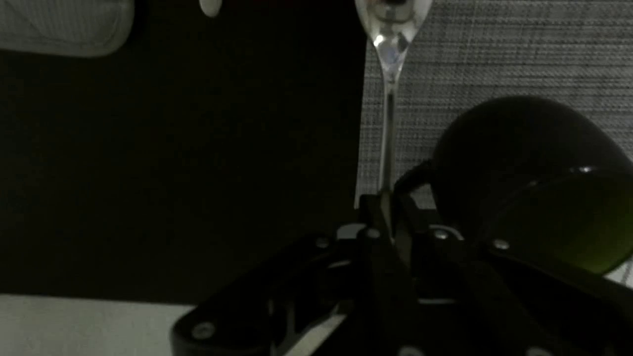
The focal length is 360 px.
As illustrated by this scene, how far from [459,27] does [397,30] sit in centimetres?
11.6

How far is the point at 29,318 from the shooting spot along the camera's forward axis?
395 mm

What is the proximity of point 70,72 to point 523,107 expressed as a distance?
29.4 centimetres

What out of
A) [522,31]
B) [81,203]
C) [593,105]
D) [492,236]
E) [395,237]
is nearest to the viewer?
[395,237]

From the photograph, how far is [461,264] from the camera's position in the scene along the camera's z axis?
0.10m

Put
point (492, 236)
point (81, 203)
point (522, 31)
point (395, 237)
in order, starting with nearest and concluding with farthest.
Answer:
point (395, 237) < point (492, 236) < point (522, 31) < point (81, 203)

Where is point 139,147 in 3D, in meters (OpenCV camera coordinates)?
(-0.138, -0.025, 0.280)

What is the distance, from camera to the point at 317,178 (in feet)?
0.97

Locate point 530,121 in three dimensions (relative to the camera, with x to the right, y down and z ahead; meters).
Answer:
(0.119, -0.032, 0.204)

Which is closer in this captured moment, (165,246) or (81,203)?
(81,203)

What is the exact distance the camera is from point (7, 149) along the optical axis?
28.1 cm

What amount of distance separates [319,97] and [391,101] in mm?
110

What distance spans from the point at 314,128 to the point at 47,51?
18.1 cm

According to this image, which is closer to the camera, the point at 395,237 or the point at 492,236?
the point at 395,237

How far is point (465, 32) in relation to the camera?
234 mm

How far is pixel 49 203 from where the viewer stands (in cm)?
31.1

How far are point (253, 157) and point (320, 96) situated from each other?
73 millimetres

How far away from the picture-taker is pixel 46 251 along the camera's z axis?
34.3 cm

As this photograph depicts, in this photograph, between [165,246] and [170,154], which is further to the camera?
[165,246]

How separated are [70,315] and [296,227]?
0.28 metres

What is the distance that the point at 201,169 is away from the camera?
292mm

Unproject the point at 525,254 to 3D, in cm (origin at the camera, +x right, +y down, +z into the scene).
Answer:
(6.6, 2.4, 11.5)

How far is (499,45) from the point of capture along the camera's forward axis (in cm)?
23.8
